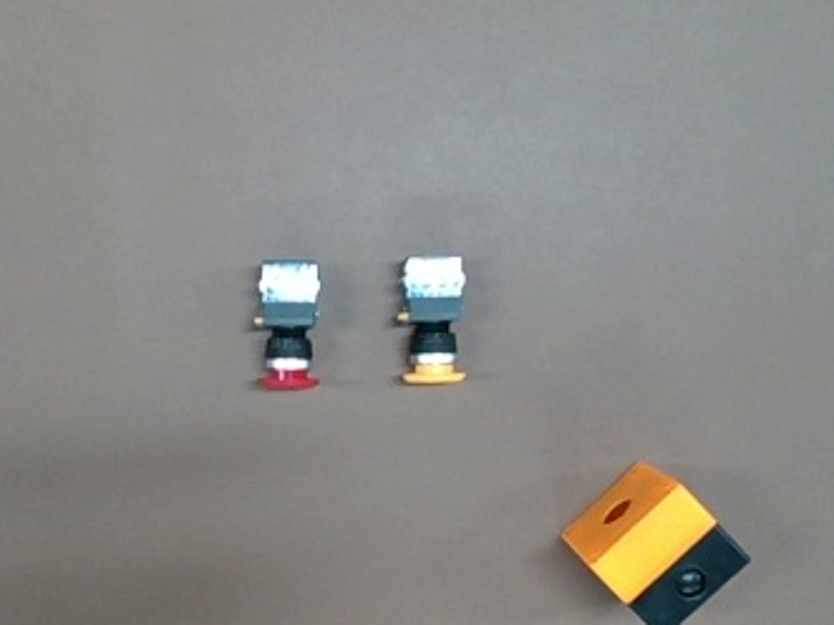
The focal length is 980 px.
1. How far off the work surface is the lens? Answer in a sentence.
The camera is at 24.6 inches.
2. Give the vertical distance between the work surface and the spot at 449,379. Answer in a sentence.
It's 1.0 inches up.
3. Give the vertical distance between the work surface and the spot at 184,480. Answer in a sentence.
It's 0.0 inches up.
